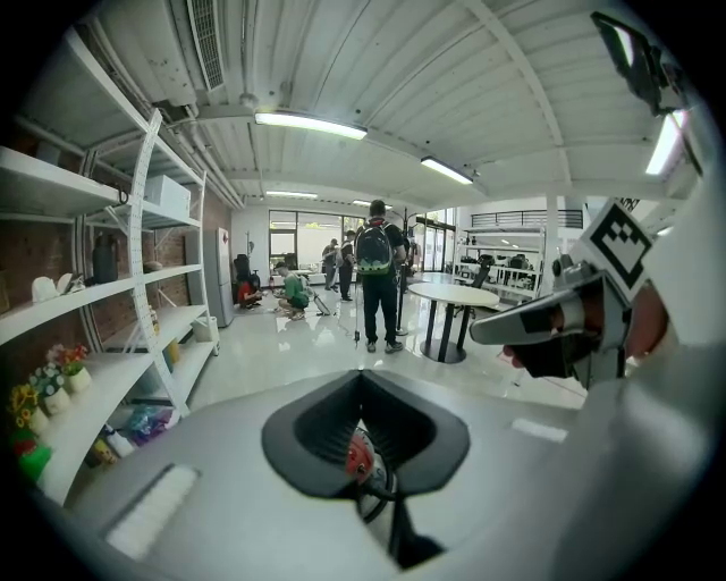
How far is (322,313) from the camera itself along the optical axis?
295.4 cm

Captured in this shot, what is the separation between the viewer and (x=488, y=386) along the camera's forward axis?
120.6 cm

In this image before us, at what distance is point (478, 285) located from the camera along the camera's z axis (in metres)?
2.818

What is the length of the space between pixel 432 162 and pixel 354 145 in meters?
1.203

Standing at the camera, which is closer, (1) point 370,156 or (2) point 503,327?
(2) point 503,327

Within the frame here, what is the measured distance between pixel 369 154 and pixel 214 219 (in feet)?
11.066

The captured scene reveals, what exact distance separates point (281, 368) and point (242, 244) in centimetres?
438.7

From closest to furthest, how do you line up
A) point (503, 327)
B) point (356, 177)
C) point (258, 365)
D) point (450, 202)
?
point (503, 327)
point (258, 365)
point (356, 177)
point (450, 202)

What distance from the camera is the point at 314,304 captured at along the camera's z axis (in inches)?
136.26

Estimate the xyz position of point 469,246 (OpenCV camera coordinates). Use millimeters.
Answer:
(2408, -1049, 3417)

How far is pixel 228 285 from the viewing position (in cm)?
230.8

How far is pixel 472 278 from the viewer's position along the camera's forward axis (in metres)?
3.502

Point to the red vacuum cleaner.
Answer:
[360, 457]

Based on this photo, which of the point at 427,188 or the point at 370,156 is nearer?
the point at 370,156

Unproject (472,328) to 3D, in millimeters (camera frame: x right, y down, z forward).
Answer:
(112, 36, 154)

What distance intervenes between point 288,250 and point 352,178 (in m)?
2.909

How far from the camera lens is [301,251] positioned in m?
5.136

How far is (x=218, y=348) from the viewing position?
1.584m
